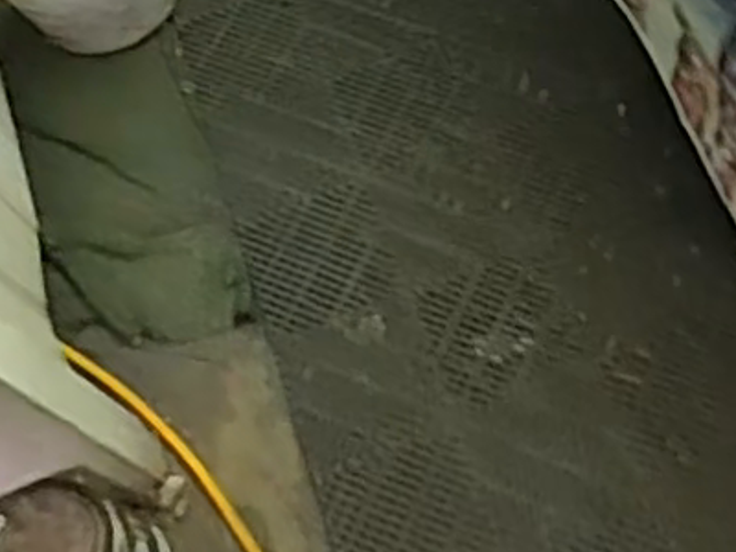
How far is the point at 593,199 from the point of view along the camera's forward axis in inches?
62.60

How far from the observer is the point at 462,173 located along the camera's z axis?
5.417ft

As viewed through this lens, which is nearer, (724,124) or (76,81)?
(724,124)

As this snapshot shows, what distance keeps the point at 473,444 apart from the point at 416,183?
1.330ft

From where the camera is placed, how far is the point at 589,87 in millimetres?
1667

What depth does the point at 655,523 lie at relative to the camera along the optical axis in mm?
1395

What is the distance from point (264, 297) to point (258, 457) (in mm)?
228

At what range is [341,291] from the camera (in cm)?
161.3

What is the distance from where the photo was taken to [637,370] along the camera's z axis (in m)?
1.487

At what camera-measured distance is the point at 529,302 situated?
5.118 ft

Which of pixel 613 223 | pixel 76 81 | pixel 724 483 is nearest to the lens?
pixel 724 483

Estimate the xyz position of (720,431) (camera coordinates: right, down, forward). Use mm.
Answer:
(463, 207, 1421)

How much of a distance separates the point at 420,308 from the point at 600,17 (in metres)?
0.558

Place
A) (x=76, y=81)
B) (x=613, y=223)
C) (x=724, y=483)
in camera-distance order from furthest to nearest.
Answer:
1. (x=76, y=81)
2. (x=613, y=223)
3. (x=724, y=483)

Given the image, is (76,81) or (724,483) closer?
(724,483)

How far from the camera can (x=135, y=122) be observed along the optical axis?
178.5 centimetres

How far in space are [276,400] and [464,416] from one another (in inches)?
10.47

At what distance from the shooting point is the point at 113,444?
1474 millimetres

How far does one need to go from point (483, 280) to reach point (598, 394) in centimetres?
23.3

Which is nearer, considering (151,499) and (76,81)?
(151,499)

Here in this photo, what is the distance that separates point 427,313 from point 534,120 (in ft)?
1.147

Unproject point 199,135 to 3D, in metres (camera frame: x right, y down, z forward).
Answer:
(-0.259, -0.222, 1.756)

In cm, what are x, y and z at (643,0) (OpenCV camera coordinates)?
(40.7, -40.8, 156.6)
